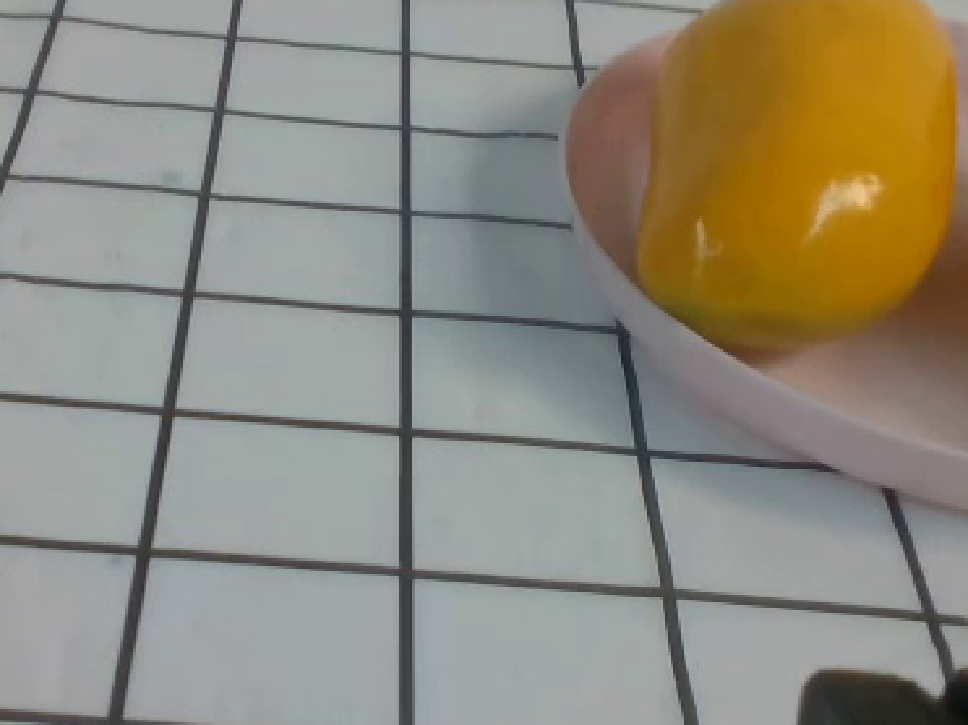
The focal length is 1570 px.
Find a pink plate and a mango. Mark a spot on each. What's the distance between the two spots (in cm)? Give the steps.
Pink plate: pixel (964, 402), depth ≈ 33.7 cm
Mango: pixel (802, 168), depth ≈ 30.5 cm
Difference across the image ≈ 6.2 cm
Depth difference = 33.7 - 30.5 = 3.2 cm
Distance = √(difference across the image² + depth difference²) = √(6.2² + 3.2²) = 7.0 cm
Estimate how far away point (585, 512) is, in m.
0.31
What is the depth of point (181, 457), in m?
0.31
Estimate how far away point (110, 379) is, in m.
0.33
